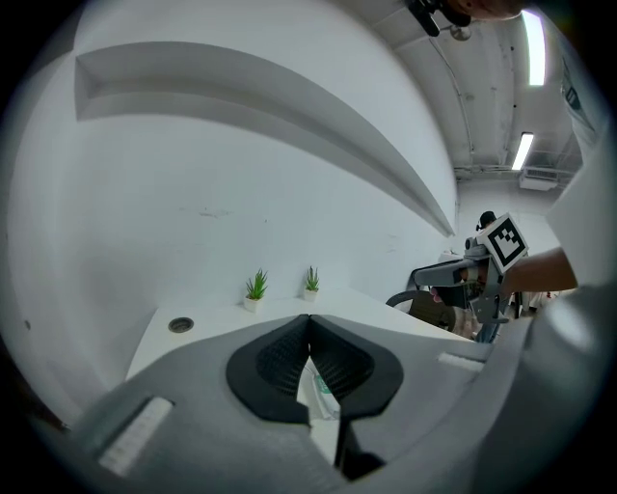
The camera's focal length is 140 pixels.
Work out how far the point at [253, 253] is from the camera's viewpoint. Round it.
I'd say 46 cm.

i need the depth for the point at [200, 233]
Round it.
Maybe 36 cm.

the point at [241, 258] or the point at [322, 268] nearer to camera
The point at [241, 258].

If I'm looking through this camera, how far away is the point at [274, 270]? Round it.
It's roughly 50 cm from the lens.

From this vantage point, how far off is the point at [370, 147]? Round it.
It's about 62 cm away.

